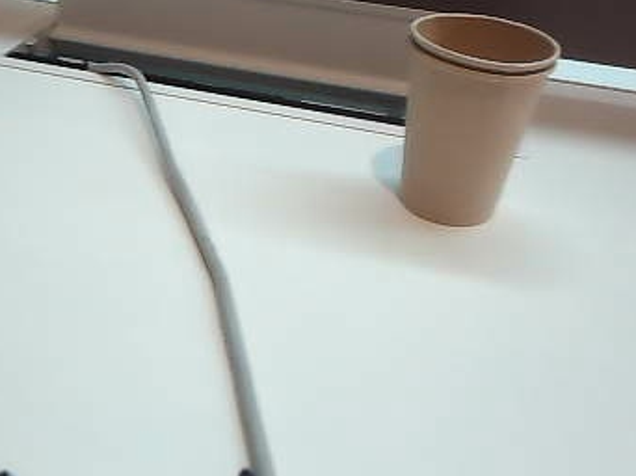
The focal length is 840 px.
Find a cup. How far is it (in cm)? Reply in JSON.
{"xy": [480, 69], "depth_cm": 40.9}
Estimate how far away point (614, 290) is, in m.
0.414
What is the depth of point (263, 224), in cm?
44.9
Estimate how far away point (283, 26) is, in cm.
66.0
